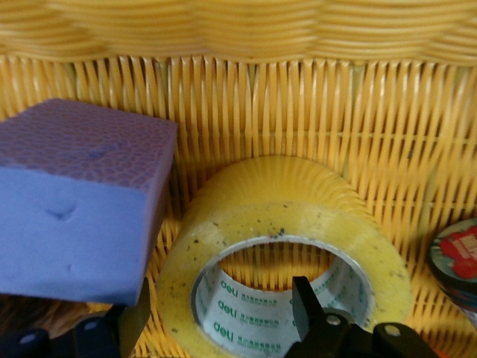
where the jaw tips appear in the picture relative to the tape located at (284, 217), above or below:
below
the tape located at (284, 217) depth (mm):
106
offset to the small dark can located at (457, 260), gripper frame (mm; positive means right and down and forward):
(117, -23, -23)
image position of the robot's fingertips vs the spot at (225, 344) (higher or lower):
higher
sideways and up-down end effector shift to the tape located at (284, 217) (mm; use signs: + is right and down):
(27, -52)
